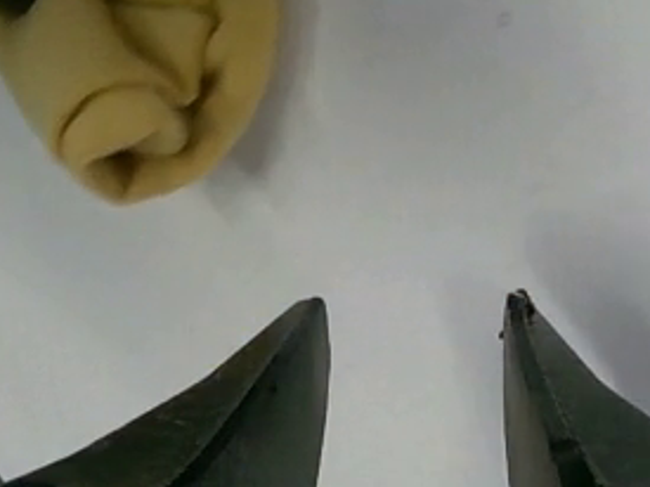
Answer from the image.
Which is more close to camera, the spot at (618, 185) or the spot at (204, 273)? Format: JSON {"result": "spot at (618, 185)"}
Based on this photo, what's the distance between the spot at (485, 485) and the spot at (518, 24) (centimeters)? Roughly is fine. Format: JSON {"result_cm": 11}
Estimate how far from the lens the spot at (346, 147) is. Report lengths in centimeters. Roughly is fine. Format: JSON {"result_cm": 20}
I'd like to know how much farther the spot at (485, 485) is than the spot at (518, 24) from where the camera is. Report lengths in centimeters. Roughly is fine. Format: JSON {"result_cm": 4}
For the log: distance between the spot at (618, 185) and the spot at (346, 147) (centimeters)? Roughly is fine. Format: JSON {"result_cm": 6}
